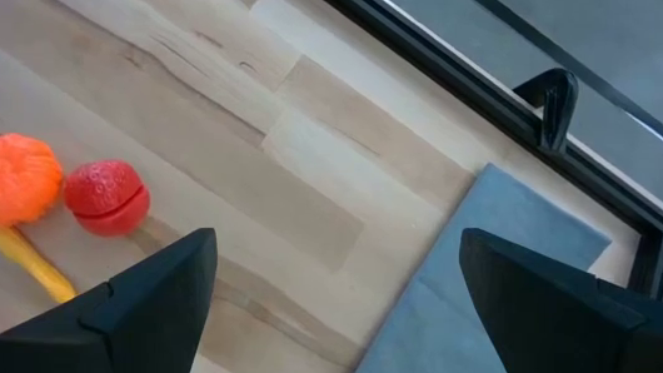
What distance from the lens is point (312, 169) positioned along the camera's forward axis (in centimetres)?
30.2

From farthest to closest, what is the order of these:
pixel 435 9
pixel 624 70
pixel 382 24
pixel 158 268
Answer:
pixel 624 70 > pixel 435 9 > pixel 382 24 > pixel 158 268

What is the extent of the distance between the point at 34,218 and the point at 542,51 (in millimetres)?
1731

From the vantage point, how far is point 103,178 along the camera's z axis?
223mm

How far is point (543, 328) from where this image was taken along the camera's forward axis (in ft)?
0.263

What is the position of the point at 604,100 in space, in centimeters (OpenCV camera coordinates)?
(104.3, -32.8, 158.9)

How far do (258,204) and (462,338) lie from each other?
0.175m

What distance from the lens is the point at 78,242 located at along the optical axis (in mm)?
246

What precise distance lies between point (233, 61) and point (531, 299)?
0.272 m

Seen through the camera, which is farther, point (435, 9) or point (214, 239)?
point (435, 9)

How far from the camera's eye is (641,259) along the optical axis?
367mm

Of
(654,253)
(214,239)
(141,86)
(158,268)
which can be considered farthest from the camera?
(654,253)

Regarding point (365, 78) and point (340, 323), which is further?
point (365, 78)

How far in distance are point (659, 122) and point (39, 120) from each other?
2042 mm

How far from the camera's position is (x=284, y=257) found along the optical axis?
28.2 centimetres

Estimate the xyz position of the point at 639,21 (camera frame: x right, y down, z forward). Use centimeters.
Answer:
(130.0, -69.5, 175.2)

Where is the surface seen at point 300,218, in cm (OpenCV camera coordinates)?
(-2.2, 2.3, 29.1)

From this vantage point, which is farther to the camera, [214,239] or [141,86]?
[141,86]

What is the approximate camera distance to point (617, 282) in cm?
36.2

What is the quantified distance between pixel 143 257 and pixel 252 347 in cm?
9.0

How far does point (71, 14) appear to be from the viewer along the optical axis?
10.79 inches

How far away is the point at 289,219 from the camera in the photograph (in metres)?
0.289

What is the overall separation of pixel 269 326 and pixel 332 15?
0.807 feet
